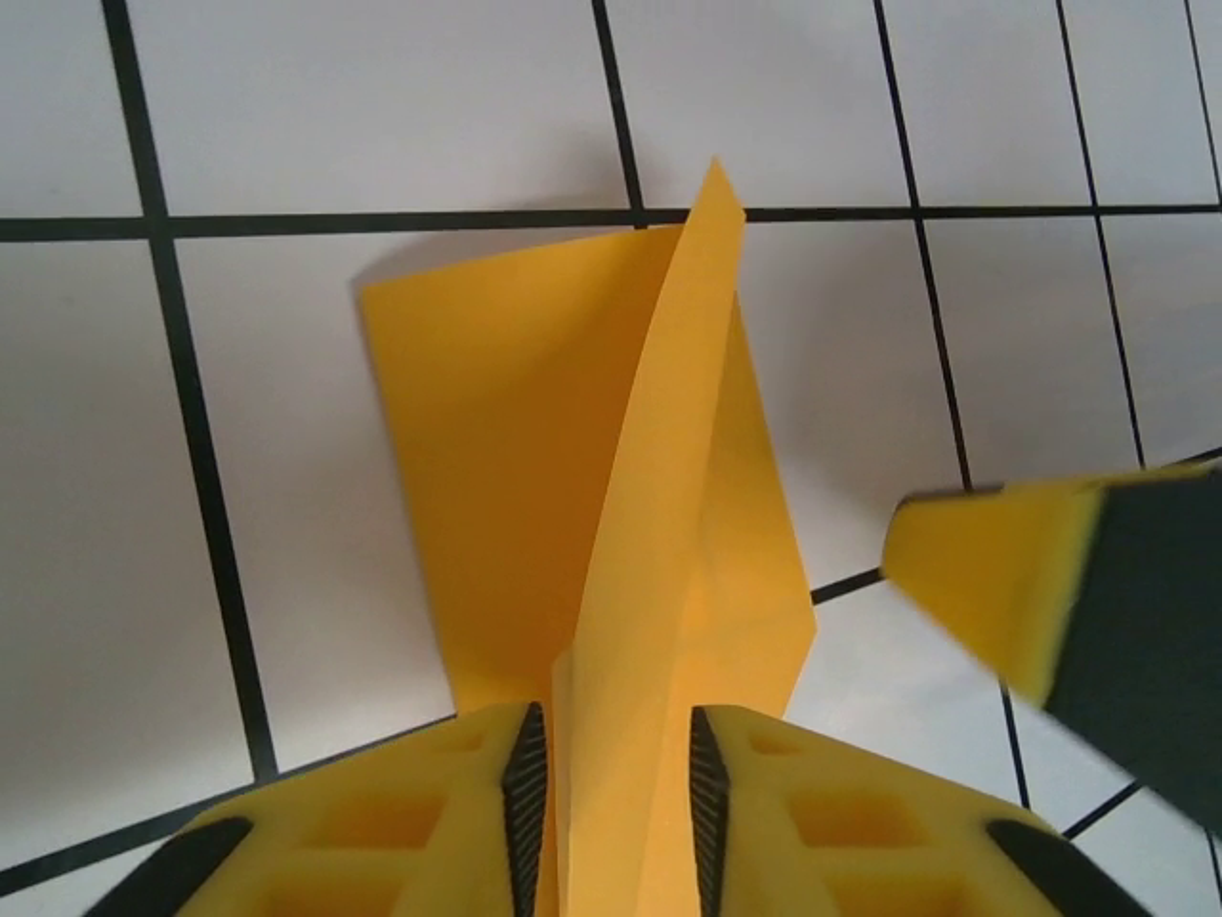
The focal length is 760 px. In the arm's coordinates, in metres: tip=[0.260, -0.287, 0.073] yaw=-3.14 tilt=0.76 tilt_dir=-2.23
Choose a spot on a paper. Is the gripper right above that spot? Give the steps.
Paper: at (573, 459)
Going straight down, the gripper lands at: (452, 668)
Gap right in the image: about 0.025 m
Gap up in the image: about 0.043 m
Image right, in the arm's axes = (cos(yaw), sin(yaw)) = (cos(-3.14), sin(-3.14)) = (-1.000, -0.002)
Image up, in the arm's axes = (-sin(yaw), cos(yaw)) = (0.002, -1.000)
Move = gap right * image right + gap up * image up = 0.025 * (-1.000, -0.002) + 0.043 * (0.002, -1.000) = (-0.025, -0.043) m
Goal = tip + move = (0.260, -0.287) + (-0.025, -0.043) = (0.235, -0.330) m
Distance to move = sqrt((-0.025)^2 + (-0.043)^2) = 0.050 m
Lined up (within 0.02 m)? 0.050 >= 0.02, so no
